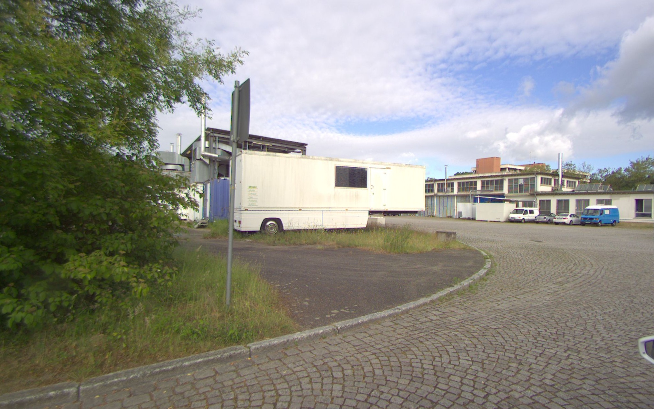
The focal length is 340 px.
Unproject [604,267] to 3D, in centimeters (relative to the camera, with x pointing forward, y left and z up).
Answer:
(934, -764, -161)

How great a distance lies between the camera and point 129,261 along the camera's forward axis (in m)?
4.92

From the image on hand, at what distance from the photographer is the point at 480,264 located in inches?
337

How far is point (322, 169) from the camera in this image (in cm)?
1586

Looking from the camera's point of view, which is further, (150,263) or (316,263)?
(316,263)

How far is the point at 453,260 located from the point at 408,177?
31.6ft

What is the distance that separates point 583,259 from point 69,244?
13314 mm

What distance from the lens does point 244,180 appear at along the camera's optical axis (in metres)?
14.1

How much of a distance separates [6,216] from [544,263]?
1165cm

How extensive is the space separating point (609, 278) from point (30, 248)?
10.8 metres

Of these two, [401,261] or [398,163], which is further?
[398,163]

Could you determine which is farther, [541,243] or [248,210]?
[541,243]

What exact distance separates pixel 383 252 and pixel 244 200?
6.64 meters

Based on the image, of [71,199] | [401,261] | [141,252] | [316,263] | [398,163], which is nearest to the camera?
[71,199]

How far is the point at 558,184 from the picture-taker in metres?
55.1

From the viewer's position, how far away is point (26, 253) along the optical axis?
12.6 feet

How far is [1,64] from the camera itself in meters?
2.72

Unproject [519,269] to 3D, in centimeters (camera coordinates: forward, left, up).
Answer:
(860, -488, -154)

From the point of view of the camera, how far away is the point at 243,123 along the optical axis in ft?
14.0

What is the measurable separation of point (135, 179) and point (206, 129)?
2293 cm

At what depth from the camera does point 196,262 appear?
21.9ft

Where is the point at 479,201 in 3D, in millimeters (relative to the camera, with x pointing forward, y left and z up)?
(51528, -23022, 761)

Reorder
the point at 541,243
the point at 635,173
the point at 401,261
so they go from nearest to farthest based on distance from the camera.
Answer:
the point at 401,261
the point at 541,243
the point at 635,173
